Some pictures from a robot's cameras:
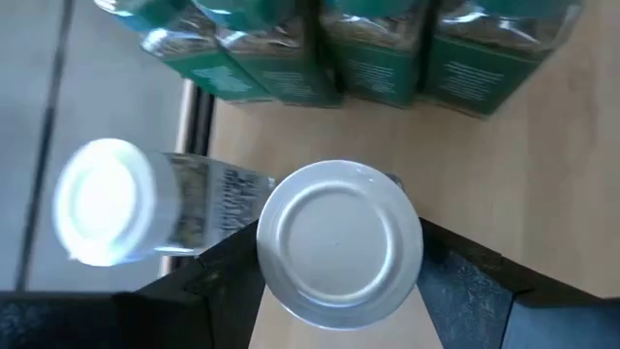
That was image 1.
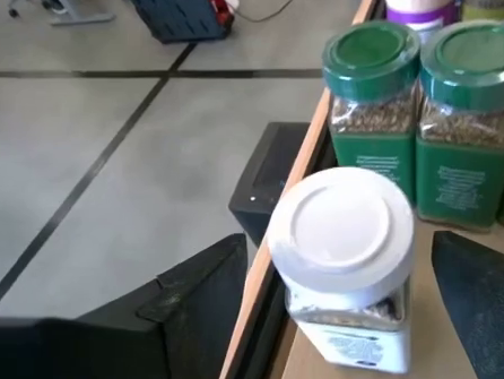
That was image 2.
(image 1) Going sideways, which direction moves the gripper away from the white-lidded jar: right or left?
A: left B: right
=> B
